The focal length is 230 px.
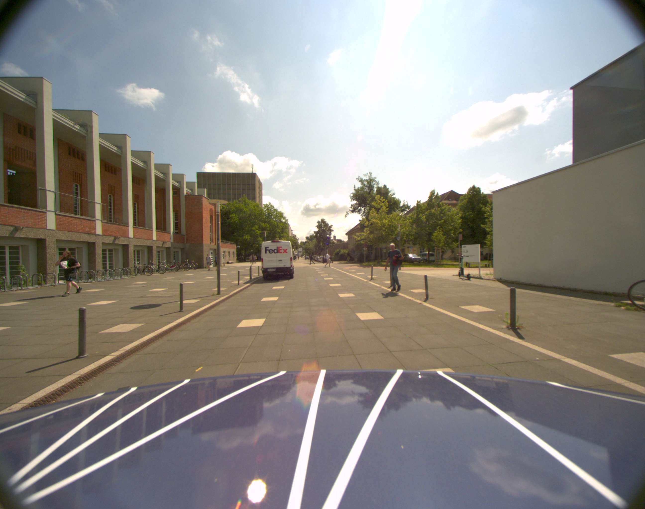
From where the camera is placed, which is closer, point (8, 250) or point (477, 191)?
point (8, 250)

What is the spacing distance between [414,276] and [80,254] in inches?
875

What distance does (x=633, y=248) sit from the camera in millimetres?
6544

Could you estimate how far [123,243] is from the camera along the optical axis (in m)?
17.9

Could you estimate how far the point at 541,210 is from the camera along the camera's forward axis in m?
9.06

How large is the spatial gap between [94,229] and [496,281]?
24757 millimetres

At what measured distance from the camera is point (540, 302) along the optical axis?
673cm

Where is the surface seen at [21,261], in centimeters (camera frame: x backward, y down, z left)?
(-1211, 22, 1617)

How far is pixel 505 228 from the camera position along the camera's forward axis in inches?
421

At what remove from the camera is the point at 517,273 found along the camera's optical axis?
10.1 meters

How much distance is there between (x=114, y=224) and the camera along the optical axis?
672 inches

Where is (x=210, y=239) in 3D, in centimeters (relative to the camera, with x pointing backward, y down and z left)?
(-2974, -232, 1493)

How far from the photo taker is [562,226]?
8.34m

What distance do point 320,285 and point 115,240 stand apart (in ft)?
54.5

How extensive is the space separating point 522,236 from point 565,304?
442cm

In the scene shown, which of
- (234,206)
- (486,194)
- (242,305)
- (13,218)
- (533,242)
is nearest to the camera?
(242,305)

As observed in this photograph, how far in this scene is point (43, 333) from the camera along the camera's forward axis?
16.7 feet

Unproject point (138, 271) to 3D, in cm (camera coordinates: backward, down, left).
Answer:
(-1795, 112, 1470)

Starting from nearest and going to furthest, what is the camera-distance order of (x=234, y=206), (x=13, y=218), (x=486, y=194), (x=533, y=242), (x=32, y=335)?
1. (x=32, y=335)
2. (x=533, y=242)
3. (x=13, y=218)
4. (x=486, y=194)
5. (x=234, y=206)

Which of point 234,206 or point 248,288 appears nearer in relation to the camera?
point 248,288

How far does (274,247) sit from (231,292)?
4605mm

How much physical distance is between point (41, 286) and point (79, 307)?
23.4 ft

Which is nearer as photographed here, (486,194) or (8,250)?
(8,250)
